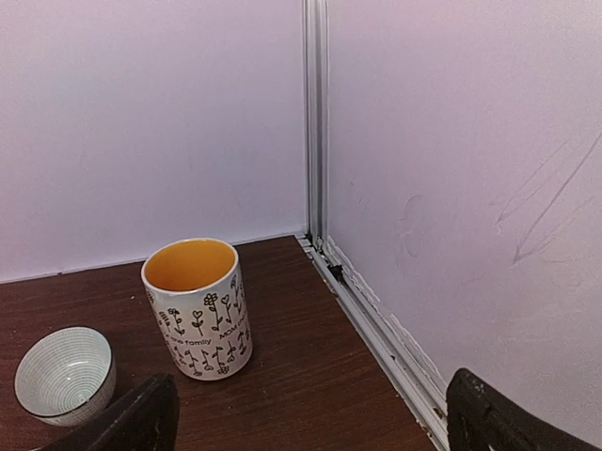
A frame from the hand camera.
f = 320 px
How far off is pixel (80, 142) from pixel (375, 321)? In centimetres, please.
51.7 centimeters

Which is the more faraway one, pixel (277, 76) or pixel (293, 434)?
pixel (277, 76)

Which has the lower depth value, pixel (375, 321) or pixel (443, 272)?
pixel (443, 272)

Let me know the depth of pixel (499, 351). In centimetres, please.
22.6 centimeters

What distance is there between pixel (293, 434) and pixel (277, 76)? In centimetres, please.
47.4 centimeters

camera to pixel (80, 142) distance pls
In centimetres, please.
39.8 centimeters

How much distance separates the camera from pixel (326, 40)? In centimetres, please.
43.4 centimeters

